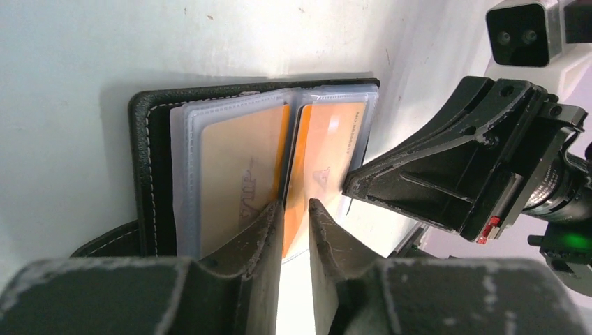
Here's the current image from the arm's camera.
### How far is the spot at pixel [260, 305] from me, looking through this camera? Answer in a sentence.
The distance from the camera to the spot at pixel [260, 305] comes out to 6.2 centimetres.

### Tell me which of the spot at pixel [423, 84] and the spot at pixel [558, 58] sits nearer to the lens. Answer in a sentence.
Of the spot at pixel [423, 84] and the spot at pixel [558, 58], the camera is closer to the spot at pixel [558, 58].

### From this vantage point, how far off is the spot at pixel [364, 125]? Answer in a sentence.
The spot at pixel [364, 125] has a depth from the camera of 18.6 centimetres.

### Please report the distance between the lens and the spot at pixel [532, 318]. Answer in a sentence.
Looking through the camera, the spot at pixel [532, 318] is about 3.0 centimetres away.

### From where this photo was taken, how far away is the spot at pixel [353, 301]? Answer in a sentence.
Looking through the camera, the spot at pixel [353, 301] is about 4.5 centimetres away.

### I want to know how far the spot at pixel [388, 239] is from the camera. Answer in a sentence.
Looking through the camera, the spot at pixel [388, 239] is about 43.6 centimetres away.

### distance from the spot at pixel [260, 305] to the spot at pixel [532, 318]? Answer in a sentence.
A straight line from the spot at pixel [260, 305] to the spot at pixel [532, 318] would be 4.7 centimetres long.

